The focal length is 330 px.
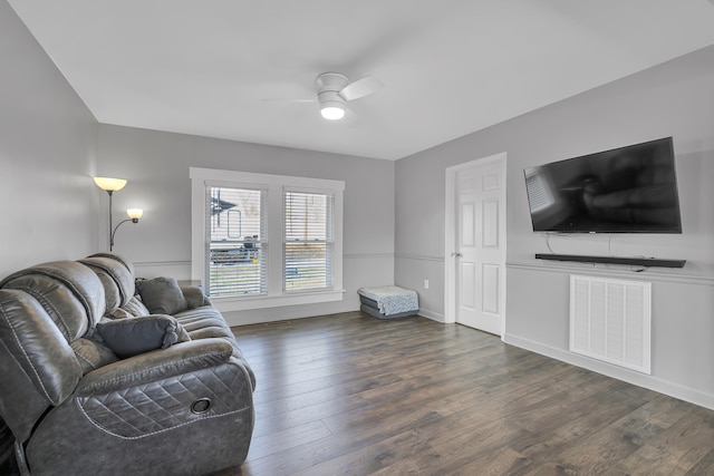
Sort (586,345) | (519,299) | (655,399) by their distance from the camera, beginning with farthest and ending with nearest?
(519,299) → (586,345) → (655,399)

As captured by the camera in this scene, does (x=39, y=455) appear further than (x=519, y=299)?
No

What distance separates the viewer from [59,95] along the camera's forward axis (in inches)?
102

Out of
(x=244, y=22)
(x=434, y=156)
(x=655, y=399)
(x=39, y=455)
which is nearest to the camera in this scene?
(x=39, y=455)

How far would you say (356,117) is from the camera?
3570mm

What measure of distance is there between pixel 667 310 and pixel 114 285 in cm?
402

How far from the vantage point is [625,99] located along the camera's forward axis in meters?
2.77

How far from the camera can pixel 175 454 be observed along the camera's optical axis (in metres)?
1.52

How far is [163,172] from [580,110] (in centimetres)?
452

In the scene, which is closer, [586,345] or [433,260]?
[586,345]

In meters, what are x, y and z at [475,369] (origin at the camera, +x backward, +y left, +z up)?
(-3.02, -1.07, -1.19)

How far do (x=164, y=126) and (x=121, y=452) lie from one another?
3.54 metres

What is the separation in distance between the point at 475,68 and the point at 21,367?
310 centimetres

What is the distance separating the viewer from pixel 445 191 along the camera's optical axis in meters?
4.60

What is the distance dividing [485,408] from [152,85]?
12.0 ft

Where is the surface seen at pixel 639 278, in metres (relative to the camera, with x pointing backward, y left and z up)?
(-2.67, -2.26, -0.32)

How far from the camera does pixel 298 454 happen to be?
1843 millimetres

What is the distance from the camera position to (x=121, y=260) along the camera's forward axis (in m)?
2.94

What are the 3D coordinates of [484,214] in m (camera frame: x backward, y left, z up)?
(-4.17, -1.59, 0.29)

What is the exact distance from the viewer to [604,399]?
247cm

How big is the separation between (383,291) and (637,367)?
9.93 ft

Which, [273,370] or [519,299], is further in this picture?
[519,299]

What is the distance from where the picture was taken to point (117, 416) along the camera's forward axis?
55.9 inches
